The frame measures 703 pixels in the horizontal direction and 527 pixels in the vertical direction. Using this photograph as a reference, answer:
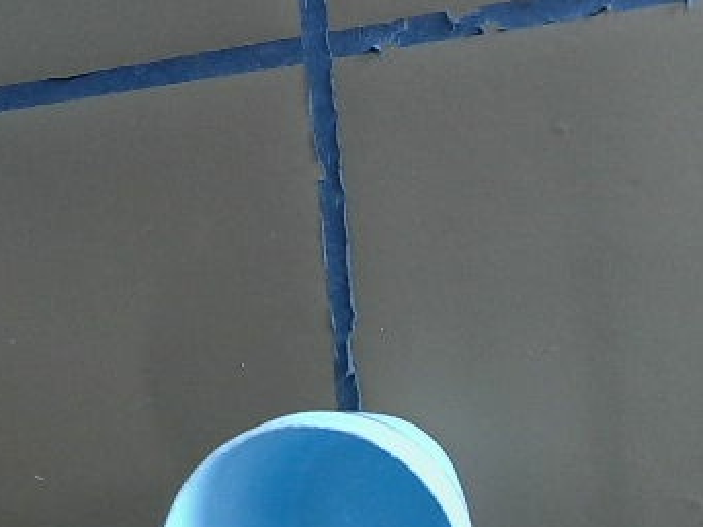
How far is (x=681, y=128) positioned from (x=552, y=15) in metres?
0.06

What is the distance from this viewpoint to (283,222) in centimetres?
33.4

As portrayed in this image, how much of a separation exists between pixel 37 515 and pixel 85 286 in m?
0.09

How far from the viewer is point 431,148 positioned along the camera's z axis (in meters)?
0.33

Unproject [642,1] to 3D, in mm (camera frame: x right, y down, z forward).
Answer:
(96, -87, 313)

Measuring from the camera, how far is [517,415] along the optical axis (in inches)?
12.49

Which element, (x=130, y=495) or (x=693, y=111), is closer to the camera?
(x=693, y=111)

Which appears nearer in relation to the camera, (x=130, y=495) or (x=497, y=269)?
(x=497, y=269)

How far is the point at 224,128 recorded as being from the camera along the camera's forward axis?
33.9 centimetres

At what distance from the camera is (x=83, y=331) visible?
0.35m

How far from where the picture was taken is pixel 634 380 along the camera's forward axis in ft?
1.02

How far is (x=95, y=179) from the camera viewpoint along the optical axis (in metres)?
0.35

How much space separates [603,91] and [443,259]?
77mm

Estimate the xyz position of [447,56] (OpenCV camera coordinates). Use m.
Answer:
(0.033, -0.071, 0.325)

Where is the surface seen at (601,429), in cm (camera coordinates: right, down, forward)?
(8.1, 5.4, 31.2)

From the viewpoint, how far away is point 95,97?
1.142 ft

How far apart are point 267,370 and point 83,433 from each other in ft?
0.24

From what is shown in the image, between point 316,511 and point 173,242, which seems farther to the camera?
point 173,242

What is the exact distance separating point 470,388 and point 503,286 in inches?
1.42

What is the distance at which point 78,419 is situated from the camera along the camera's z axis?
1.134 ft
